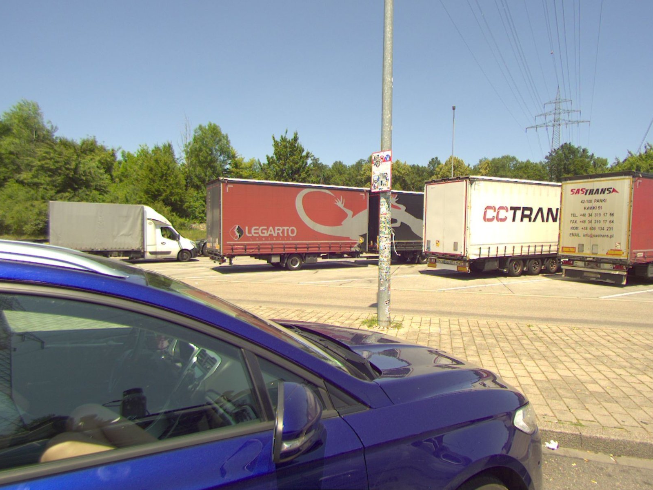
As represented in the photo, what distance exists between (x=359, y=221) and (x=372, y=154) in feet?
47.0

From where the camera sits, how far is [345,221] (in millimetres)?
20520

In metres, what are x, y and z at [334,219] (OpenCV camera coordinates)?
(0.43, -1.26, 20.22)

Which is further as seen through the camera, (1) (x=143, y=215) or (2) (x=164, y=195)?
(2) (x=164, y=195)

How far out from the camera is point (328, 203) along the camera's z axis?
65.5 ft

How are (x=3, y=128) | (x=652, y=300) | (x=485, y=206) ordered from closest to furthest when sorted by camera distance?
1. (x=652, y=300)
2. (x=485, y=206)
3. (x=3, y=128)

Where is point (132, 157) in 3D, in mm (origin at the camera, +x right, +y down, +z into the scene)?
(-20467, -8870, 42783)

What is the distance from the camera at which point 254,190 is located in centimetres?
1808

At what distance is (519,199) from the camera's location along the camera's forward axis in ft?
56.9

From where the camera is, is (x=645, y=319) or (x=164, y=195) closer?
(x=645, y=319)

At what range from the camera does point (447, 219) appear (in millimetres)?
16550

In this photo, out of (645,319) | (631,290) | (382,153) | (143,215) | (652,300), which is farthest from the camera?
(143,215)

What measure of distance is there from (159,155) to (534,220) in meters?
32.9

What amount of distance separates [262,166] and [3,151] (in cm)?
2676

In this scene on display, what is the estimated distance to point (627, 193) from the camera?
13955 mm

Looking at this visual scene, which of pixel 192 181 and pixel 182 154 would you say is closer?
pixel 192 181

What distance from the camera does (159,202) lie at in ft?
109

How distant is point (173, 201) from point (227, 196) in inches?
899

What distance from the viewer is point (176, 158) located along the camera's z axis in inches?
1800

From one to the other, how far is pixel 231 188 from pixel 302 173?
27.1m

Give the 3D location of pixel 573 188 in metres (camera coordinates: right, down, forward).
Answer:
(9.73, -2.13, 15.70)

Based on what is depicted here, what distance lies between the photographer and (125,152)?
147ft

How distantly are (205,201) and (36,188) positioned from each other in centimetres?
2572
